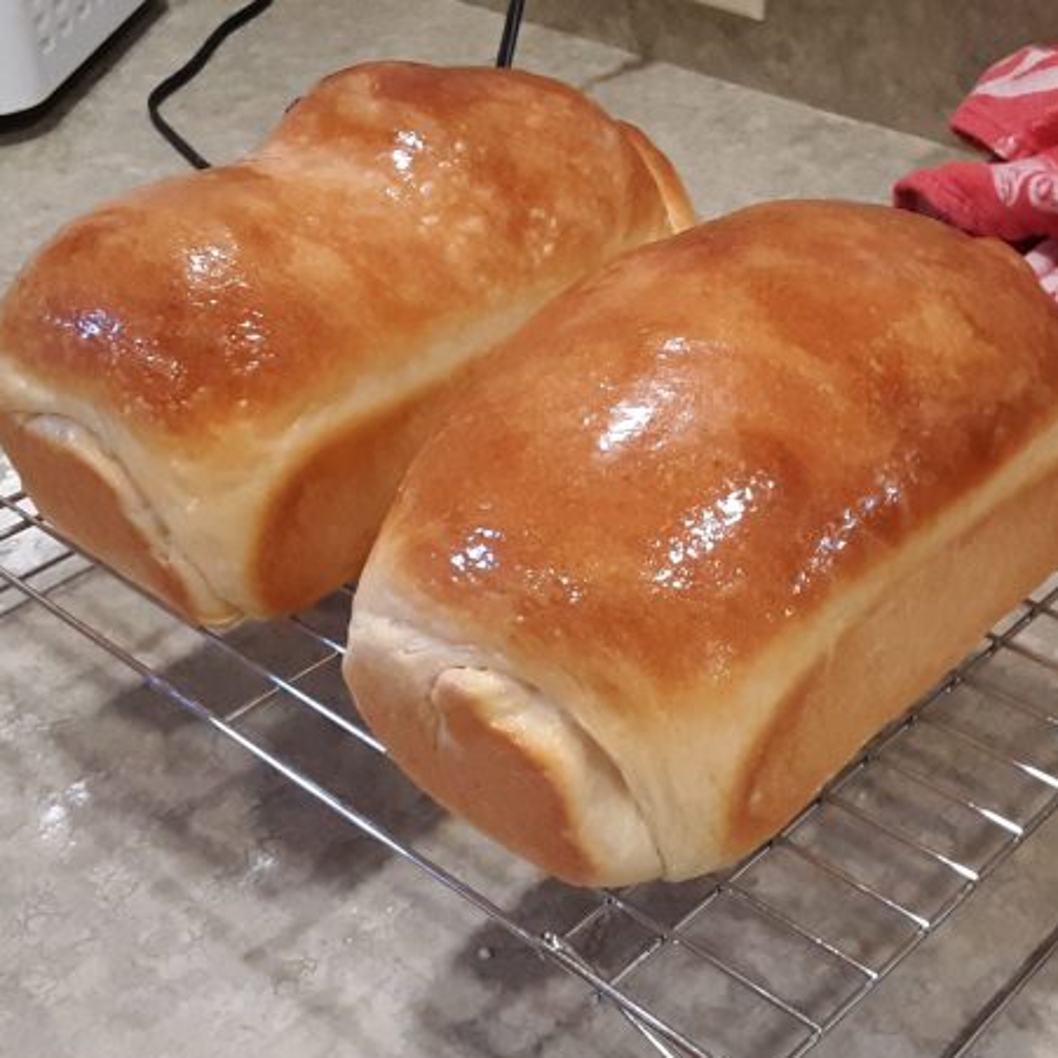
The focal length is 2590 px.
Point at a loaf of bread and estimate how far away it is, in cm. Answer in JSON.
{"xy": [719, 533], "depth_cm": 59.8}
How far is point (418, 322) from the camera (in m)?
0.70
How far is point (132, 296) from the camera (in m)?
0.67
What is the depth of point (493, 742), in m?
0.60
